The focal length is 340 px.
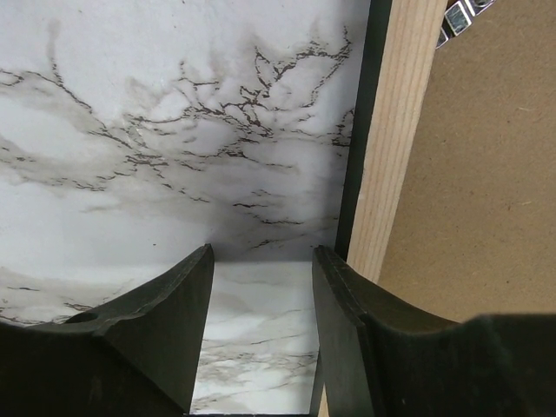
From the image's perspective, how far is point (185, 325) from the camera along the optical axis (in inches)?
3.82

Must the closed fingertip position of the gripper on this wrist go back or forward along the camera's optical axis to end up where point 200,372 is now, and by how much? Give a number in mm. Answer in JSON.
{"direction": "forward", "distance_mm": 50}

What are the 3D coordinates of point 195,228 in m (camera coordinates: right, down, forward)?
(-0.036, 0.007, 0.145)

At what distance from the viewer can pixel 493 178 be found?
0.446ft

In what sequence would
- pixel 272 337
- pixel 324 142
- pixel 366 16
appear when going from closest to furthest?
pixel 366 16, pixel 324 142, pixel 272 337

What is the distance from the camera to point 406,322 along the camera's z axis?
0.222ft

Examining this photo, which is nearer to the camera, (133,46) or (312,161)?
(133,46)

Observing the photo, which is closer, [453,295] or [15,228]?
[15,228]

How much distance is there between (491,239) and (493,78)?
0.072 meters

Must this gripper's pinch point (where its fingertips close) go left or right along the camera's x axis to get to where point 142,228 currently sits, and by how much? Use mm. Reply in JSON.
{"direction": "left", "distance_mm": 52}

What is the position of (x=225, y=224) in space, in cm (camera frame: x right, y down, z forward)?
(-2.3, 0.5, 14.4)

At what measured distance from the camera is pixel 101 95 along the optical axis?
114 millimetres

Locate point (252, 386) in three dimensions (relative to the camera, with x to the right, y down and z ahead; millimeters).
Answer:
(-17, 107, 208)

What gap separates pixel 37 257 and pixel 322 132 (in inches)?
5.34

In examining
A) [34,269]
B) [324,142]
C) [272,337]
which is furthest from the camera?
[272,337]

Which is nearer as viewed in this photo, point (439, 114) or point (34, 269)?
point (439, 114)

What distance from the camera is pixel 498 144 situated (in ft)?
0.422

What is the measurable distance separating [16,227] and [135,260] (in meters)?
0.049

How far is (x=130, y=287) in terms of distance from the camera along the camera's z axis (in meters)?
0.161

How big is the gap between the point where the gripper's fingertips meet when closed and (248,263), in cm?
1.1

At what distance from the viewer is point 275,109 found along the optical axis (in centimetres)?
11.9

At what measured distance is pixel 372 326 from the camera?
64 mm

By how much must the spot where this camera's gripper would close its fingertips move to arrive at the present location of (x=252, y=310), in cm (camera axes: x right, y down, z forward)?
(-0.8, 3.1, 2.3)

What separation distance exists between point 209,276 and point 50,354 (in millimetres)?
90

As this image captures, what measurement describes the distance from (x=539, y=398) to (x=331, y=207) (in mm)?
114

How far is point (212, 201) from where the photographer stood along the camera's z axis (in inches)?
5.41

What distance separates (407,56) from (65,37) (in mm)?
105
